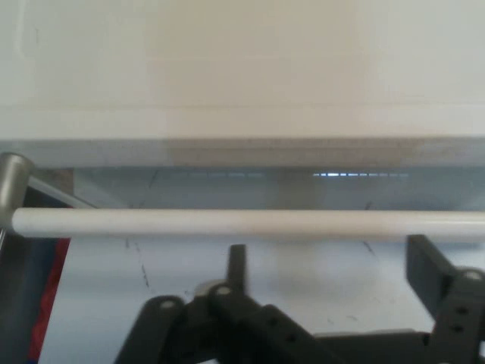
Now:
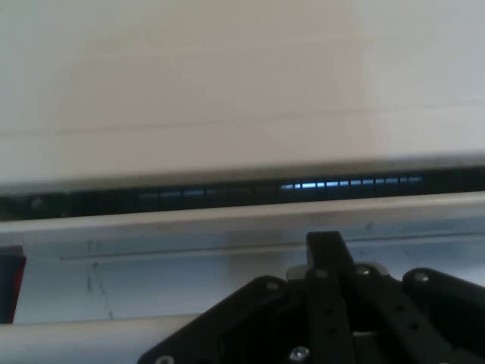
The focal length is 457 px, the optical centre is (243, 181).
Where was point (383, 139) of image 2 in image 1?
[345, 127]
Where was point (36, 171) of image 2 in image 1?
[117, 134]
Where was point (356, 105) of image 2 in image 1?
[329, 104]
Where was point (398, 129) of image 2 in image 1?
[355, 121]
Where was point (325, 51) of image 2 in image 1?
[312, 66]
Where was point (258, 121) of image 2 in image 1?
[263, 111]
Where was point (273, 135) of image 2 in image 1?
[272, 120]
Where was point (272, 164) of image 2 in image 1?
[270, 139]
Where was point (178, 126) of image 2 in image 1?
[210, 111]
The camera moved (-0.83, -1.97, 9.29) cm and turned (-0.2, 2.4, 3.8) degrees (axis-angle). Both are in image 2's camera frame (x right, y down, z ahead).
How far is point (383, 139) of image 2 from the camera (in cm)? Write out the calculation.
In image 1: (345, 127)
Lens distortion: small
Without the rotation = (345, 127) rotated by (0.2, -2.4, -3.8) degrees = (321, 120)
Parallax in x = 321 − 383 = -62 px
Pixels from centre = 321 − 243 = 78 px
Depth = (focal length × move right − pixels from centre × move ahead) ÷ parallax = (457 × (-0.83) − 78 × 9.29) ÷ (-62) = (-379.31 − 724.62) ÷ (-62) = -1103.93 ÷ (-62) = 17.8 cm
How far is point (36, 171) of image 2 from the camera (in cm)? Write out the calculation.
In image 1: (117, 134)
Lens distortion: small
Without the rotation = (117, 134) rotated by (0.2, -2.4, -3.8) degrees = (93, 141)
Parallax in x = 93 − 36 = 57 px
Pixels from centre = 93 − 243 = -150 px
Depth = (focal length × move right − pixels from centre × move ahead) ÷ parallax = (457 × (-0.83) − (-150) × 9.29) ÷ 57 = (-379.31 − (-1393.5)) ÷ 57 = 1014.19 ÷ 57 = 17.8 cm
